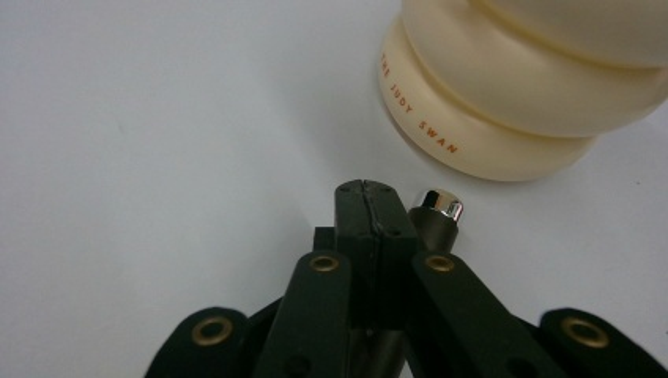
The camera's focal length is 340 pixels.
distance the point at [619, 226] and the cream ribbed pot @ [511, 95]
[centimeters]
10.0 cm
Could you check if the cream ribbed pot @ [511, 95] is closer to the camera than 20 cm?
yes
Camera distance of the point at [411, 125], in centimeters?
13.9 cm
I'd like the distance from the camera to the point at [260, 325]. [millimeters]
63 mm
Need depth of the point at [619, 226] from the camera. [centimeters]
15.2 cm
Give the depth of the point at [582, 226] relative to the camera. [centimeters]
14.9 cm
